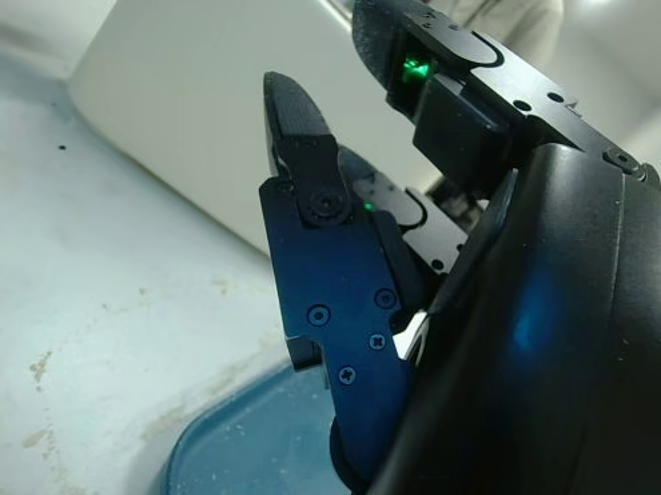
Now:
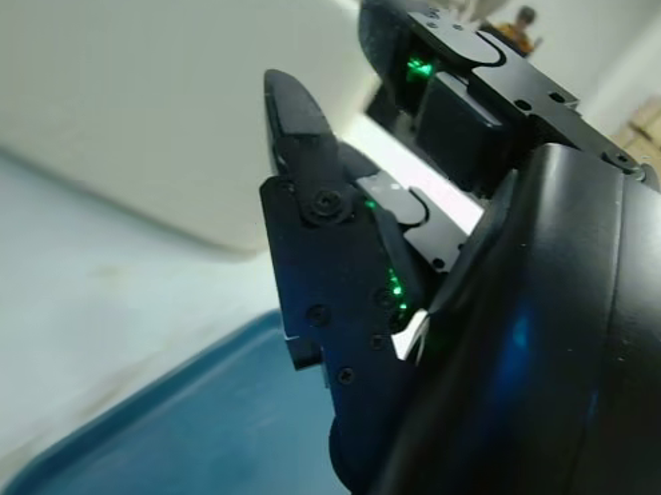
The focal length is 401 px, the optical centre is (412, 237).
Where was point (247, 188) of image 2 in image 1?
hidden
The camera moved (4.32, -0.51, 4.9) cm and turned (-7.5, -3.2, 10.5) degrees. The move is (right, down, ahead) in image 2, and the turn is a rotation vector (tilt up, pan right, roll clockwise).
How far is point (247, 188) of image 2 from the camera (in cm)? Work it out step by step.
Match in image 1: hidden, so can't triangulate
Depth by eye ≈ 25.8 cm
